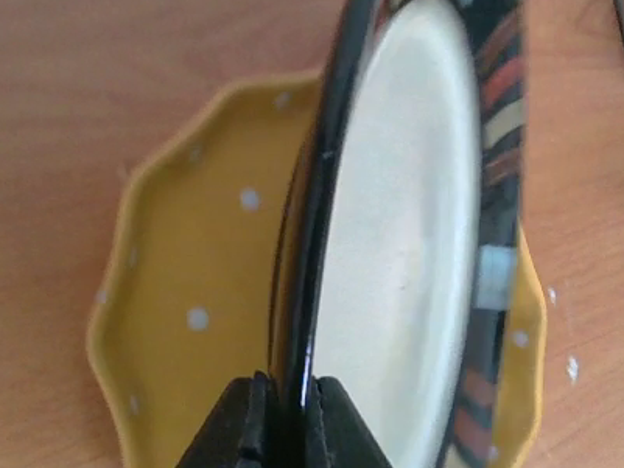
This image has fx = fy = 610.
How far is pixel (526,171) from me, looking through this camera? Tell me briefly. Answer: About 32 centimeters from the camera.
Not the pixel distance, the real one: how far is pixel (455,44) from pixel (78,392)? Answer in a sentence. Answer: I'd say 16 centimeters.
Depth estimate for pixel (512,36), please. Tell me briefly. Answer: Maybe 21 centimeters.
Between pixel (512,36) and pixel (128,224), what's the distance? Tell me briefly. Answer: About 15 centimeters, straight-line.
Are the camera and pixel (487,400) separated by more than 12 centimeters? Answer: Yes
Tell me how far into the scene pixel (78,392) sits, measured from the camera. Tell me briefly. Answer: 20 centimeters or so.
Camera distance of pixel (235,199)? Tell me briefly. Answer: Approximately 23 centimeters.
